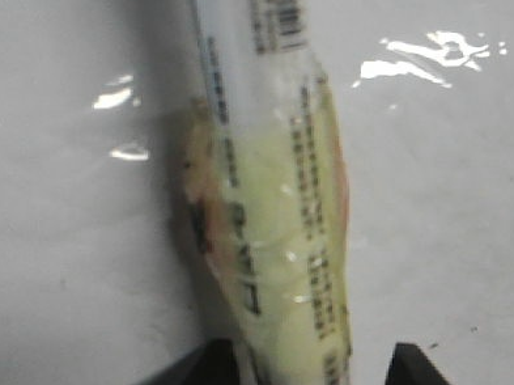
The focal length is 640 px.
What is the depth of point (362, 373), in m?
0.138
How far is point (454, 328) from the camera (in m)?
0.148
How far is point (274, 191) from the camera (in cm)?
8.2
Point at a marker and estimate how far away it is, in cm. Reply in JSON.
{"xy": [266, 177], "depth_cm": 8.1}
